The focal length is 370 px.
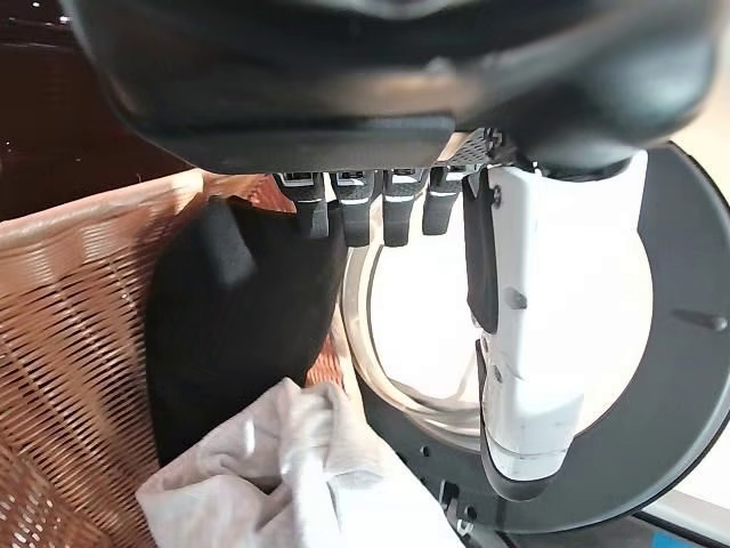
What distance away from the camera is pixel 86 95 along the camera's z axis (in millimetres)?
248

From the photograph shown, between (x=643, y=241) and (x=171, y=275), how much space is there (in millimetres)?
339

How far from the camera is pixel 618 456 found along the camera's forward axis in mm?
304

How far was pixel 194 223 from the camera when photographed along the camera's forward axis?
239 millimetres

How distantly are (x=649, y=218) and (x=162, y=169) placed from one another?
1.251 feet

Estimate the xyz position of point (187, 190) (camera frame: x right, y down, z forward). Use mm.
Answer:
(-108, -45, 216)

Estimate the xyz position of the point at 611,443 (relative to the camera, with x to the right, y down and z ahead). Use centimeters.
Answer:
(19.9, 14.7, 30.7)

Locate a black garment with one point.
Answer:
(234, 308)

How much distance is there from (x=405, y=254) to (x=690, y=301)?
0.29 m

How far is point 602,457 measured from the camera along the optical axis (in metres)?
0.31

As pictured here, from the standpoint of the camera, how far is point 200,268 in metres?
0.24

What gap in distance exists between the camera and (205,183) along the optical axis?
0.731 feet

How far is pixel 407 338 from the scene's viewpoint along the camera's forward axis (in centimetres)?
49.7

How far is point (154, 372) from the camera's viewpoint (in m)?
0.26
